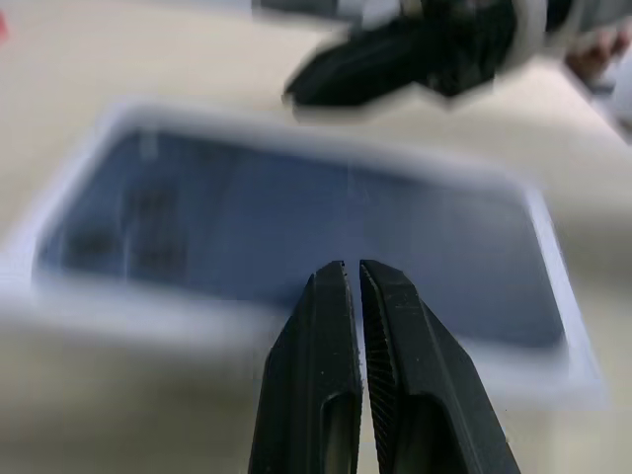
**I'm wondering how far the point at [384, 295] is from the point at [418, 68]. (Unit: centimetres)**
13.4 centimetres

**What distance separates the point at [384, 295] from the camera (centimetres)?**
7.4 centimetres

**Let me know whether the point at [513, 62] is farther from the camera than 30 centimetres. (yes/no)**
no

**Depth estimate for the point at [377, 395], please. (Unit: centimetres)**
6.9 centimetres

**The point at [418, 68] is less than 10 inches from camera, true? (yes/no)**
yes

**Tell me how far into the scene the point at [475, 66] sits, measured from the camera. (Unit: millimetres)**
172 millimetres

